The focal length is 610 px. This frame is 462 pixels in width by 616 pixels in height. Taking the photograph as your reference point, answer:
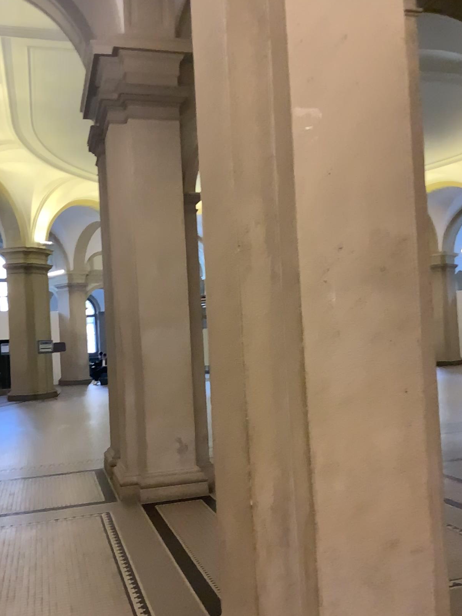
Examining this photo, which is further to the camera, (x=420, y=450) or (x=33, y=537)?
(x=33, y=537)

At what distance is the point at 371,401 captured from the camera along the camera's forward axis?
2445mm

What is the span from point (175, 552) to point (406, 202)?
327 centimetres

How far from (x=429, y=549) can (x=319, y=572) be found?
495 mm

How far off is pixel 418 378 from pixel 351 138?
101 cm

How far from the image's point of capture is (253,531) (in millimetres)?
2518

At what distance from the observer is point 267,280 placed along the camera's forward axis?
254 centimetres

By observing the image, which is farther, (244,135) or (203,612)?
(203,612)

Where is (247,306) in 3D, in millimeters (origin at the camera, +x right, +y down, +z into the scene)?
(68, -7, 2569)

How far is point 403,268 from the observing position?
2.52 metres

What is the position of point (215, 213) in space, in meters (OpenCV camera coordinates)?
(-0.07, -0.41, 2.65)

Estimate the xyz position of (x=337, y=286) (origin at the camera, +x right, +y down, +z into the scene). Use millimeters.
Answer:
(417, -86, 2426)

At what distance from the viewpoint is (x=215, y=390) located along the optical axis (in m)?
2.78

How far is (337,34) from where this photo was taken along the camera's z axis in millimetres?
2490

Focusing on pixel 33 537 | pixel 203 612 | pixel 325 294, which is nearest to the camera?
pixel 325 294

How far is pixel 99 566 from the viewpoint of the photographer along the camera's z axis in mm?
4316

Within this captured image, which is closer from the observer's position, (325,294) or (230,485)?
(325,294)

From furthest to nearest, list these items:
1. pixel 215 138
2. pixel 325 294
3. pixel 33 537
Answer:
pixel 33 537, pixel 215 138, pixel 325 294

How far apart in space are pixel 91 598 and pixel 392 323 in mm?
2679

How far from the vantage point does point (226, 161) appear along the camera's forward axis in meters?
2.57

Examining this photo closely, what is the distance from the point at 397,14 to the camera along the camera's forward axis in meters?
2.59

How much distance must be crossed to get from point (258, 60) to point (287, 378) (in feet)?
4.31

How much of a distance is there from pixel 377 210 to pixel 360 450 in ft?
3.16
